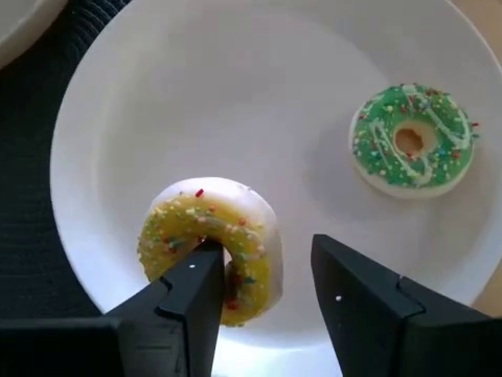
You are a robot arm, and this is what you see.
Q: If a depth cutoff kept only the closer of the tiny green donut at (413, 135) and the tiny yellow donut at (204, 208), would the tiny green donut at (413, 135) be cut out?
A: yes
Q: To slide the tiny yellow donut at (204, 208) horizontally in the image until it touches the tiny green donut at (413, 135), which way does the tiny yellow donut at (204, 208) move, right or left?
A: right
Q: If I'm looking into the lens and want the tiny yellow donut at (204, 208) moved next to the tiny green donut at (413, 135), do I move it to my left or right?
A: left
